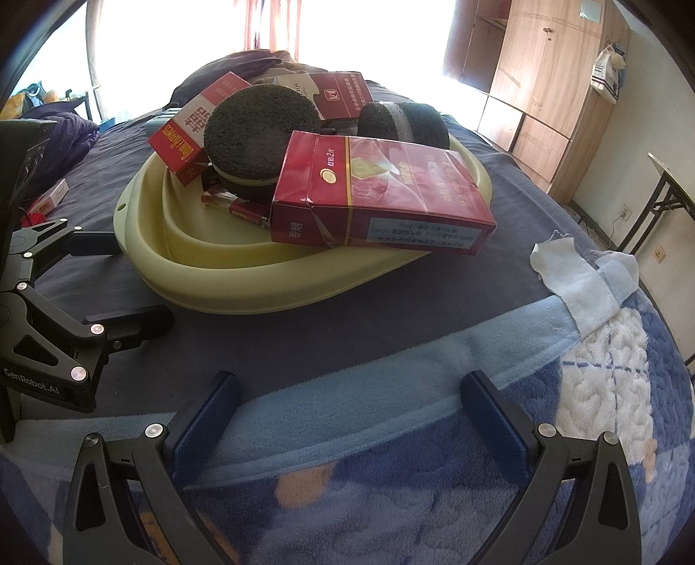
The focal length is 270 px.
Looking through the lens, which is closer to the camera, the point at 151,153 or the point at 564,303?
the point at 564,303

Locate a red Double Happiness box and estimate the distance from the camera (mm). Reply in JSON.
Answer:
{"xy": [183, 139], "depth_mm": 137}

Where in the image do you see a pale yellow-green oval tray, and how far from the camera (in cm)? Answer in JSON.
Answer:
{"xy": [183, 278], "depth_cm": 9.6}

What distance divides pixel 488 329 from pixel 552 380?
0.159ft

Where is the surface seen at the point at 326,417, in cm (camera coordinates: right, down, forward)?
(-0.9, 4.2, 10.0)

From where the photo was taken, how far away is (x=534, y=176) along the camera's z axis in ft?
3.69

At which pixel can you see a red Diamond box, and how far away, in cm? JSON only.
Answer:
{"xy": [382, 196], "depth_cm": 9.6}

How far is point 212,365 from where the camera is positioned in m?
0.11

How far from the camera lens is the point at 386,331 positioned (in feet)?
0.41

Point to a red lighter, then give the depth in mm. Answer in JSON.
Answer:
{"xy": [237, 207], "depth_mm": 152}

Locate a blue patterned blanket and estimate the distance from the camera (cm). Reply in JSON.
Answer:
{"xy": [478, 456], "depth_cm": 9.3}

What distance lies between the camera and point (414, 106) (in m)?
0.14

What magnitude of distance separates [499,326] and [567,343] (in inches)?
1.98

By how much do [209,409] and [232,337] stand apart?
0.152 ft

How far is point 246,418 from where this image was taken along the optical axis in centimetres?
9.9

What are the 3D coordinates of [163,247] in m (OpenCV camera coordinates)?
(-0.106, -0.036, 0.128)

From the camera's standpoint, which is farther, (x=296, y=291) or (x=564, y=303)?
(x=564, y=303)

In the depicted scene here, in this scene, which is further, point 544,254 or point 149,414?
point 544,254

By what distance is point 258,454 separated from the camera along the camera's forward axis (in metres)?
0.09

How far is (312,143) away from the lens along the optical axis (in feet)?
0.36

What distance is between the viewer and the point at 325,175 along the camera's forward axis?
9.8 centimetres

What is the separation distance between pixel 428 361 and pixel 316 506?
3.07 inches
